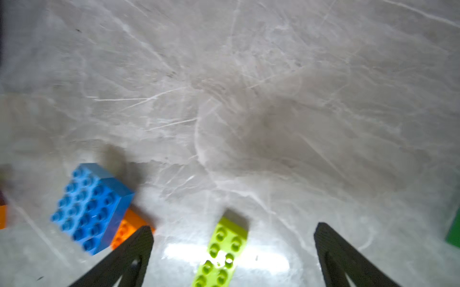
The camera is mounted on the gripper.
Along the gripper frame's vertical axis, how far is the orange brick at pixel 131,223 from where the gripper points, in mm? 68 down
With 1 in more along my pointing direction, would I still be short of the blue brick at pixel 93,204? yes
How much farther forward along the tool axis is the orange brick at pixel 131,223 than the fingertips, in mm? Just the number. 60
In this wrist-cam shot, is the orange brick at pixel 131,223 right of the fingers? no
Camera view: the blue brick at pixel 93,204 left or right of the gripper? left
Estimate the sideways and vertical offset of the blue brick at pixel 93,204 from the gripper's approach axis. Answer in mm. 137 left, 37 down
